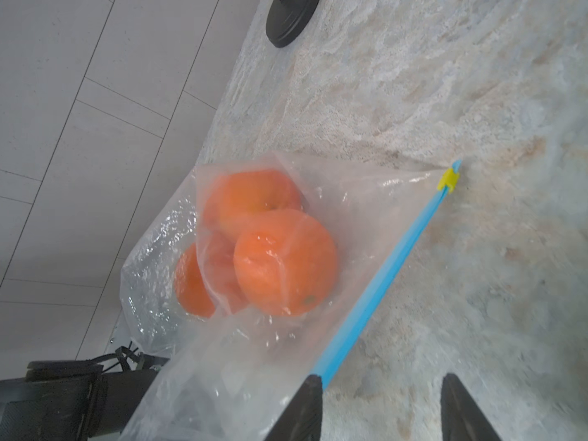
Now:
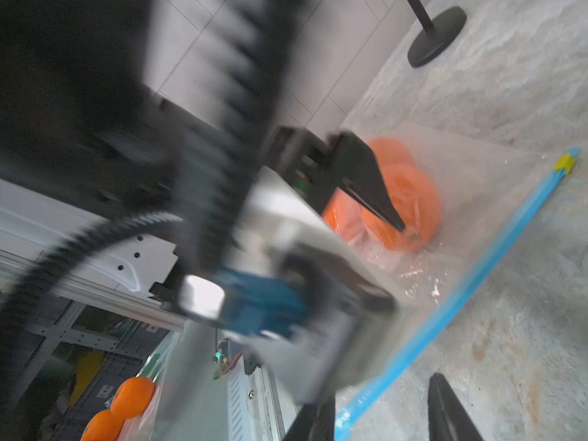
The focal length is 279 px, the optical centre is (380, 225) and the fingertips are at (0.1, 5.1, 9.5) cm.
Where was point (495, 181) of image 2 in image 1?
[387, 207]
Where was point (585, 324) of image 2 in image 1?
[500, 387]
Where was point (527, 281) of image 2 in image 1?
[438, 337]
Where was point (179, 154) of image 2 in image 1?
out of view
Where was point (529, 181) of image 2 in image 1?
[420, 205]
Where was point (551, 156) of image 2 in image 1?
[437, 173]
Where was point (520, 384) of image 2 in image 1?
out of view
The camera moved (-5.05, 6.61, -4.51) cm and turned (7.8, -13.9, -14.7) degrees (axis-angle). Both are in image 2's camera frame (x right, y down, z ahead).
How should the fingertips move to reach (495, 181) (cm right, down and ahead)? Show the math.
Match in image 1: (387, 207)
Lens distortion: small
Without the rotation = (387, 207) rotated by (-7.8, 13.9, 14.7) degrees = (456, 256)
Shift in y = 256 − 181 = 75 px
Pixels from centre = 256 − 225 = 31 px
Depth = (focal length × move down − pixels from centre × move ahead) / shift = (279 × 6.61 − 31 × (-4.51)) / 75 = (1844.19 − (-139.81)) / 75 = 1984 / 75 = 26.5 cm
Right of the camera ≈ 10.9 cm
Down from the camera ≈ -3.9 cm
From the fingertips = (right, down, depth) − fingertips = (10.9, -3.9, 26.5) − (0.1, 5.1, 9.5) = (10.8, -9.0, 17.0) cm
Is that point where the fingertips would close? no
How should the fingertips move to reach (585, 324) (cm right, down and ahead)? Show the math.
Match in image 1: (500, 387)
Lens distortion: small
Without the rotation = (500, 387) rotated by (-7.8, 13.9, 14.7) degrees = (545, 514)
Shift in y = 514 − 324 = 190 px
Pixels from centre = 514 − 225 = 289 px
Depth = (focal length × move down − pixels from centre × move ahead) / shift = (279 × 6.61 − 289 × (-4.51)) / 190 = (1844.19 − (-1303.39)) / 190 = 3147.58 / 190 = 16.6 cm
Right of the camera ≈ 12.3 cm
Down from the camera ≈ 5.5 cm
From the fingertips = (right, down, depth) − fingertips = (12.3, 5.5, 16.6) − (0.1, 5.1, 9.5) = (12.2, 0.4, 7.1) cm
Is that point where the fingertips would close? no
